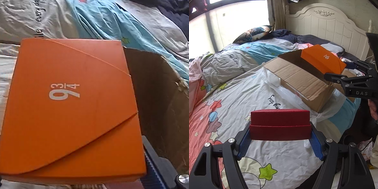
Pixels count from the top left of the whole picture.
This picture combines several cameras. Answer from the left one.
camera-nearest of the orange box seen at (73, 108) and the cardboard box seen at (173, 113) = the orange box
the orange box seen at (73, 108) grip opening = 2.9 inches
